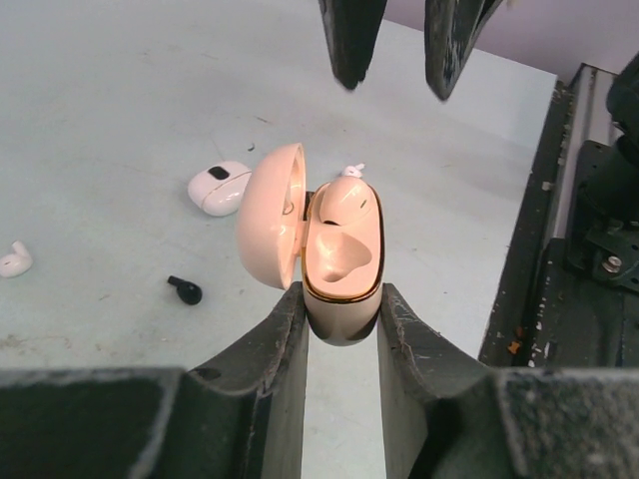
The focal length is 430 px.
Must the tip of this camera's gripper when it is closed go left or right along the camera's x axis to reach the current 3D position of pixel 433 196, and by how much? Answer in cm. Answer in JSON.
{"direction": "right", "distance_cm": 9.6}

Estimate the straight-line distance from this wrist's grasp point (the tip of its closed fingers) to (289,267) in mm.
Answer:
43

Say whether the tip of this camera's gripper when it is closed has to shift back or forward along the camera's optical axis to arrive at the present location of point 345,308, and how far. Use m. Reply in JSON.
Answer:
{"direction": "back", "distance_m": 0.040}

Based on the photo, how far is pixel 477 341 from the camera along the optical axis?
293 mm

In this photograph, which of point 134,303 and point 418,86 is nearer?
point 134,303

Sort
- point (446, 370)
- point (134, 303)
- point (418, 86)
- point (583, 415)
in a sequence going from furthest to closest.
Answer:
point (418, 86)
point (134, 303)
point (446, 370)
point (583, 415)

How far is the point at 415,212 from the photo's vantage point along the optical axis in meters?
0.372

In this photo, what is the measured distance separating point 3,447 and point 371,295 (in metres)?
0.085

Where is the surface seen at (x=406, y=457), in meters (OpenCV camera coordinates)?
(0.015, 0.037, 0.071)

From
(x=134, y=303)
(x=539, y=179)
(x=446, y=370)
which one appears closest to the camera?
(x=446, y=370)

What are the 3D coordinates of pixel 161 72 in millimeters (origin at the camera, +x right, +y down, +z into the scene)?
(-174, -185, 488)

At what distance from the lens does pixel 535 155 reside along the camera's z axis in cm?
44.8

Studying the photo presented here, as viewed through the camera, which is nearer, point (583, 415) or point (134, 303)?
point (583, 415)

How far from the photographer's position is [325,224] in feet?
0.408

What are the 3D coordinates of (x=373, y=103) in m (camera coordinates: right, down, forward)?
(0.062, -0.154, 0.480)

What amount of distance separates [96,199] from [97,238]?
0.043 metres

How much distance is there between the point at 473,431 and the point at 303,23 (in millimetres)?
639

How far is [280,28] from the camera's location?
1.911 feet

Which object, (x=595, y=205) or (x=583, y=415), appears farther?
(x=595, y=205)

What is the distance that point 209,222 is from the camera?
35.0 cm

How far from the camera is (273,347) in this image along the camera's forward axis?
0.300ft

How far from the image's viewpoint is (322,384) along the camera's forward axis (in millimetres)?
267

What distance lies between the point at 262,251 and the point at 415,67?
0.510 metres

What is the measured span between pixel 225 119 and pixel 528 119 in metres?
0.344

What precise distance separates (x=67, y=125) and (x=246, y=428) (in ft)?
1.469

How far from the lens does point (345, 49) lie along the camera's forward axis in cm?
14.1

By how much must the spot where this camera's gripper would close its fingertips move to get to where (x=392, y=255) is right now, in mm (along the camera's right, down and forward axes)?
(49, -5, 190)
